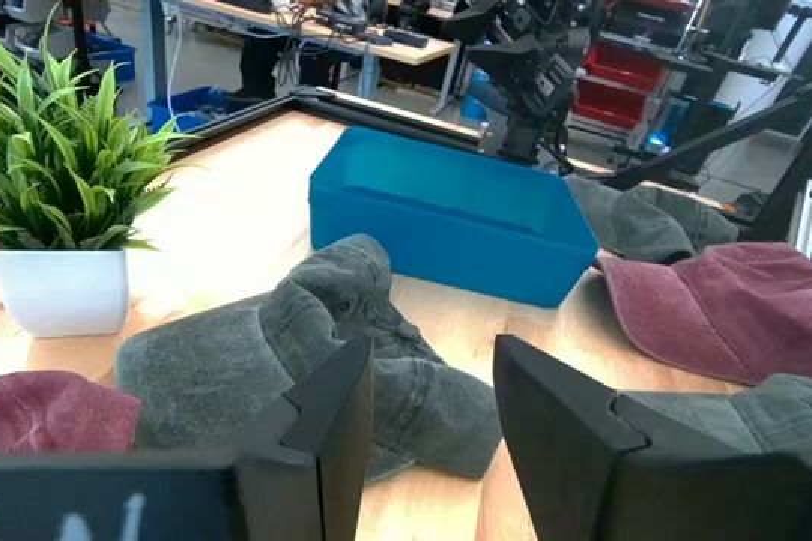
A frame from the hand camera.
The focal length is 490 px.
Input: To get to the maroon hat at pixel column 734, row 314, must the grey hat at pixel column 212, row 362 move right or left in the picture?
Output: Right.
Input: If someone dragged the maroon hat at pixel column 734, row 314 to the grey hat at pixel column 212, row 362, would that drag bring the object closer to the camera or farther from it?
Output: Closer.
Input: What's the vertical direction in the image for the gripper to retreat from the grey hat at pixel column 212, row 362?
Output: Up.
